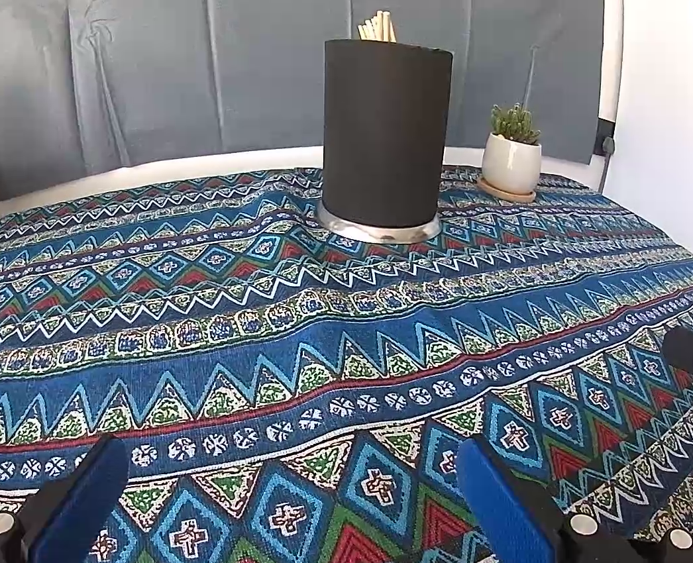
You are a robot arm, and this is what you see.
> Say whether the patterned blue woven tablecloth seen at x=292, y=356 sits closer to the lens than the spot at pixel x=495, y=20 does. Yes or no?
Yes.
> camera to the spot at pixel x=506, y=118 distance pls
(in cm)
46.3 cm.
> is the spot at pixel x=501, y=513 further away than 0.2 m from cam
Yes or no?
No.
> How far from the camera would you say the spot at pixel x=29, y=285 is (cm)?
25.0 cm.
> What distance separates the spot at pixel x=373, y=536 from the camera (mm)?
128 mm.
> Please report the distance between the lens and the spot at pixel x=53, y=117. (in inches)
17.3 in.
